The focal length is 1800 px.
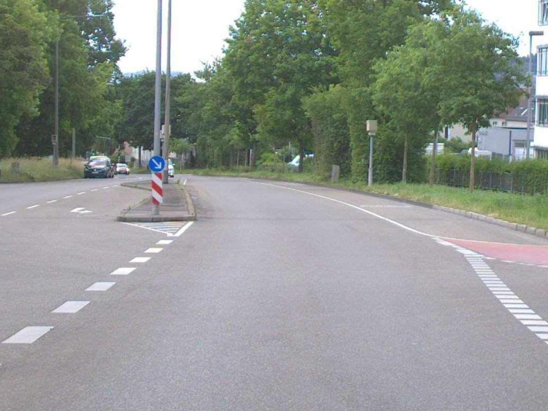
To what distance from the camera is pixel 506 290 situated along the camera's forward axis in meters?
21.3

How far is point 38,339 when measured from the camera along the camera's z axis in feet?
48.6

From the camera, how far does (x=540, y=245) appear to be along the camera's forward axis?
106 feet

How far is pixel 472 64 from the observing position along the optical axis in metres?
58.5

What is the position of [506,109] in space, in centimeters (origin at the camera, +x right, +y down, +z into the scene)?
(766, -313, 5918)

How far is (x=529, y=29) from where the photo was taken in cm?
5859

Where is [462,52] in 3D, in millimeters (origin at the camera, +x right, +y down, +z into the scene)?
(6247, -5031, 59650)

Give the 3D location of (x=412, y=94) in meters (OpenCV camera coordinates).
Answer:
(5.23, -4.16, 67.70)

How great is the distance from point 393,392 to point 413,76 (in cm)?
5538

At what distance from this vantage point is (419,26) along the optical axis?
7967 cm

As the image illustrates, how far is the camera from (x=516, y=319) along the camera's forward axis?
1723 cm

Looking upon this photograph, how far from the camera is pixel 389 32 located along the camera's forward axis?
79.8m

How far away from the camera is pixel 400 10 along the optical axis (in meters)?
79.4
